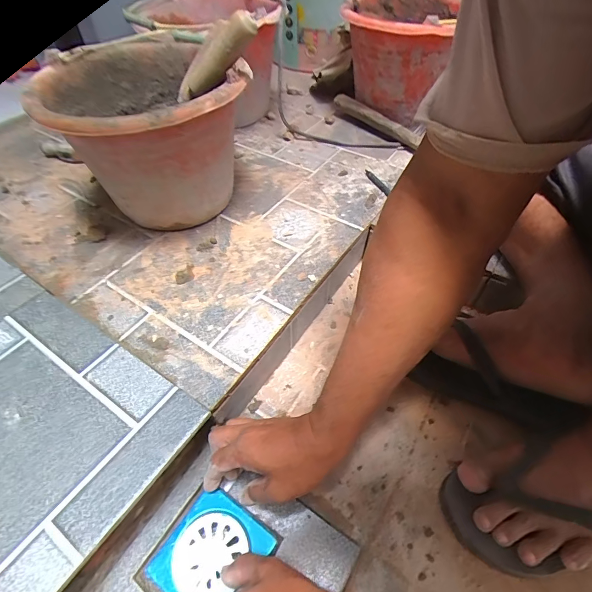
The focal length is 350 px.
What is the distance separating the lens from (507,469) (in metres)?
0.38

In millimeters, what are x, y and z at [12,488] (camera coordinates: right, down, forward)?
(-266, 181, 331)

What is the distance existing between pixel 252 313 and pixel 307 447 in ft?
0.61

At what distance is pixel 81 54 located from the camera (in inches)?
20.60

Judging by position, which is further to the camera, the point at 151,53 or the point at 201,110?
the point at 151,53

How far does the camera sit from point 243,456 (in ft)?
1.16

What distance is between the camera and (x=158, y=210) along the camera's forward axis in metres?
0.52

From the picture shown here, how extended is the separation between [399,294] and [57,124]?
1.357ft

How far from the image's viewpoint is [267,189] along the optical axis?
25.21 inches

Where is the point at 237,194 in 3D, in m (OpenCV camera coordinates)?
(-0.103, -0.178, 0.621)

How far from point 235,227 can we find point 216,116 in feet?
0.56

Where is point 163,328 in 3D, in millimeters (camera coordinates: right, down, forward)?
(-168, 41, 448)

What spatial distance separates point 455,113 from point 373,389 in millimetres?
229

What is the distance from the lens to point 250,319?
0.45 meters

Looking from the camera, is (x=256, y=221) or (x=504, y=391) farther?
(x=256, y=221)

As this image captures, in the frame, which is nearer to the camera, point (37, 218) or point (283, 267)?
point (283, 267)

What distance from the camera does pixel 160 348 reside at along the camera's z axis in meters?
0.43

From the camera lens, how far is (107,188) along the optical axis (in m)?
0.50

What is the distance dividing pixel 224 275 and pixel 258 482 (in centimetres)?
26.8

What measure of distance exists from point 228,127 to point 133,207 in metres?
0.18

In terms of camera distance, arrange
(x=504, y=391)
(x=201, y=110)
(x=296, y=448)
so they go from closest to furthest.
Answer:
(x=296, y=448) → (x=201, y=110) → (x=504, y=391)

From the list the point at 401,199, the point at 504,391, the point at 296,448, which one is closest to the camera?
the point at 401,199

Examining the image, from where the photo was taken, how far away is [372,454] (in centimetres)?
42.9
